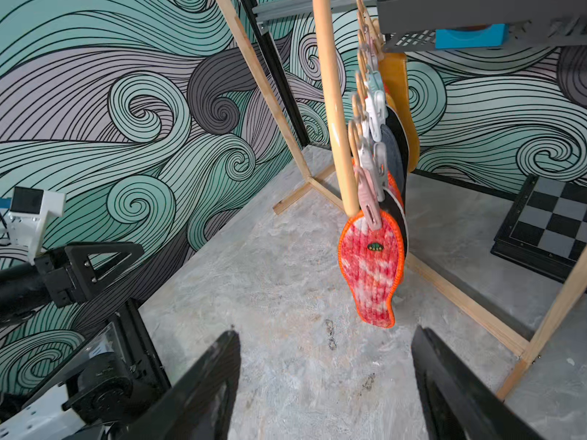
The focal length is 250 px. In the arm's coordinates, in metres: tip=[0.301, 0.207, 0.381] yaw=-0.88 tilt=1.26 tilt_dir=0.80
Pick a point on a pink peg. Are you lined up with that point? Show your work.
Pink peg: pixel (369, 213)
Spot straight below the gripper: below the picture
Gap right in the picture ~ 0.023 m
Gap up in the picture ~ 0.142 m
Picture right, in the arm's axes = (cos(yaw), sin(yaw)) = (cos(-0.88), sin(-0.88)) = (0.637, -0.771)
Picture up, in the arm's axes = (-sin(yaw), cos(yaw)) = (0.771, 0.637)
Move = gap right * picture right + gap up * picture up = 0.023 * (0.637, -0.771) + 0.142 * (0.771, 0.637) = (0.124, 0.073) m
New position = tip + move = (0.301, 0.207) + (0.124, 0.073) = (0.425, 0.280) m
Distance to move = sqrt(0.124**2 + 0.073**2) = 0.144 m
Lined up (within 0.02 m)? 0.144 >= 0.02, so no
